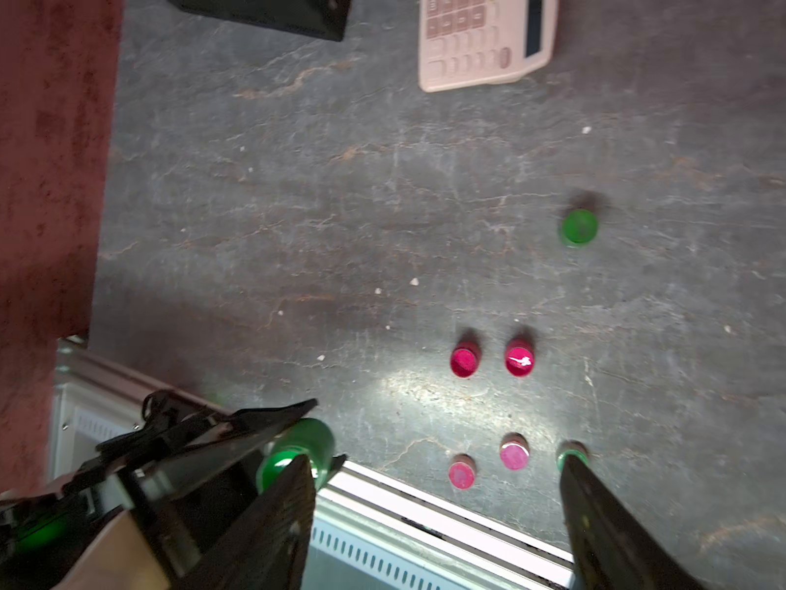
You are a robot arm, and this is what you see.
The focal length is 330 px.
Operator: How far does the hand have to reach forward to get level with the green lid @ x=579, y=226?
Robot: 25.1 centimeters.
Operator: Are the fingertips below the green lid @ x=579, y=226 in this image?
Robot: Yes.
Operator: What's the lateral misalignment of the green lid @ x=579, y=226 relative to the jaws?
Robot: Right by 13.5 centimeters.
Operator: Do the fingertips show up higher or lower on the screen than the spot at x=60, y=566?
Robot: Higher.
